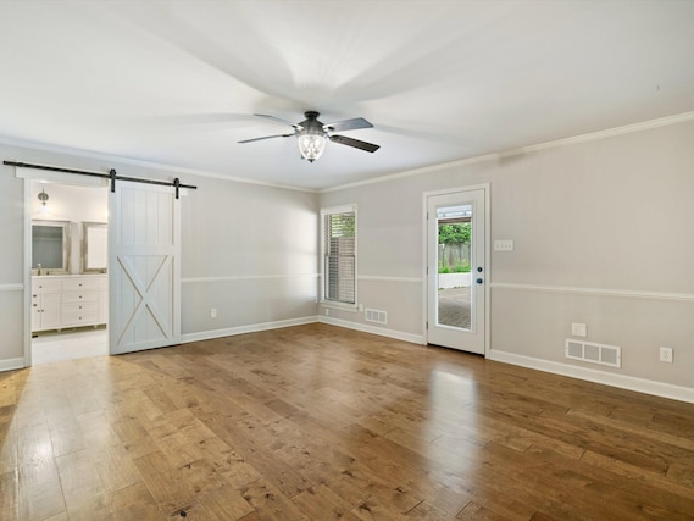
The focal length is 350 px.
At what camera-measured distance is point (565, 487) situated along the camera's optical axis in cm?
203

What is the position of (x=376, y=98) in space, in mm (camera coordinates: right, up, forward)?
(230, 1293, 2823)

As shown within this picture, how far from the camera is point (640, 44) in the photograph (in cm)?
215

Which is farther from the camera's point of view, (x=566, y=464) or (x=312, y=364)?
(x=312, y=364)

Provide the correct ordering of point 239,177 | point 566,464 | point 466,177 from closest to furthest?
point 566,464 < point 466,177 < point 239,177

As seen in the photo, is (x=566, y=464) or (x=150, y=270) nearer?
(x=566, y=464)

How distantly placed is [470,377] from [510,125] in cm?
261

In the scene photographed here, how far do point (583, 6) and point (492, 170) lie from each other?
2.76m

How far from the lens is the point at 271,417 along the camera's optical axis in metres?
2.85

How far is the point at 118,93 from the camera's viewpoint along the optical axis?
108 inches

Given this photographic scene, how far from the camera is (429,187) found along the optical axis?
5.18 meters

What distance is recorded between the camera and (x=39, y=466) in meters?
2.15

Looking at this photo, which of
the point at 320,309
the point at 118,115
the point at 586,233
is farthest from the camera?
the point at 320,309

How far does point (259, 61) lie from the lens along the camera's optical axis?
2.27 metres

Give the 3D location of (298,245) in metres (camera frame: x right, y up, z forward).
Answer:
(-0.92, 0.27, 6.59)

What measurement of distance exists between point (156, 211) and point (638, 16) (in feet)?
17.2

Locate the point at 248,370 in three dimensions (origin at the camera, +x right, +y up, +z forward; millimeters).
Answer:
(-1130, -1251, 4002)

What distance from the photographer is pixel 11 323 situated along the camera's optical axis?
3.92 m

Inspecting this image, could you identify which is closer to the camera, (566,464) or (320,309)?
(566,464)

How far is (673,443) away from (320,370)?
2.99 meters

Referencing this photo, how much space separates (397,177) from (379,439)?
4.04m

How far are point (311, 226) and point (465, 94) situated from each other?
4381 mm

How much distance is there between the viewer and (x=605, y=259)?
12.1ft
